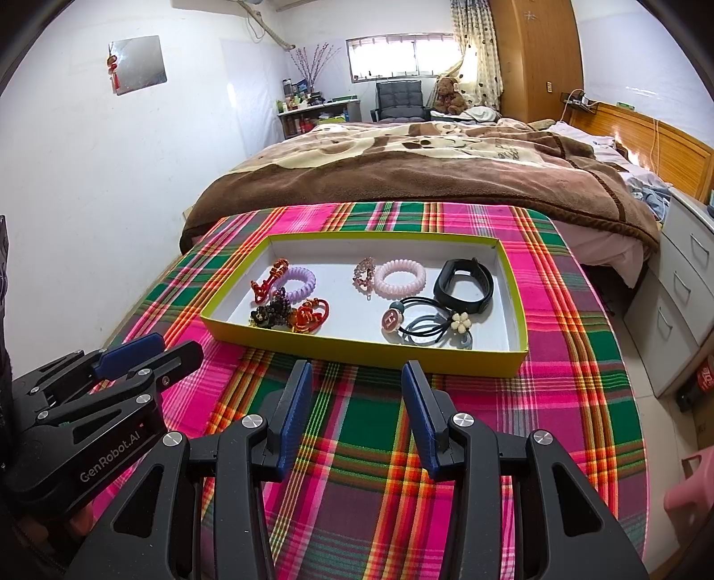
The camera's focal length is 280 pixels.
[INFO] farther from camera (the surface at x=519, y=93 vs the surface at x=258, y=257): surface at x=519, y=93
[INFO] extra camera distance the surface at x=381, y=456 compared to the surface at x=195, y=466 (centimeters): 9.4
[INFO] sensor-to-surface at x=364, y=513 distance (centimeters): 12.7
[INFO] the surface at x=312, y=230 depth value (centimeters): 39.6
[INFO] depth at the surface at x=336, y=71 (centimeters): 214.3
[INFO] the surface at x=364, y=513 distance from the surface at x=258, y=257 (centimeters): 29.0
